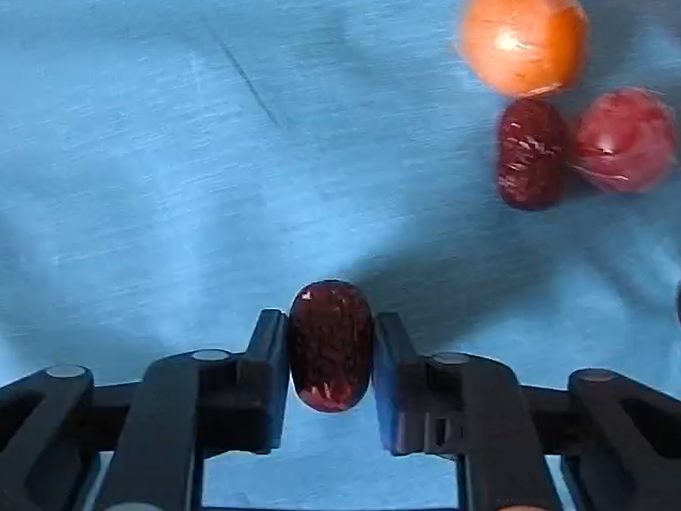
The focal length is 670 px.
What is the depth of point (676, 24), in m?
0.219
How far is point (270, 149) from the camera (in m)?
0.186
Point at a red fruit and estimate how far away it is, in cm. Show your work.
Pixel: (533, 139)
Edge pixels: (530, 210), (534, 99)
Size in the image = √((534 - 530)² + (210 - 99)²) = 111 px
Physical size ≈ 3.1 cm
Distance from the camera = focal length · physical size / size in the image = 670 · 3.1 / 111 = 18.7 cm
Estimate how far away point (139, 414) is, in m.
0.082
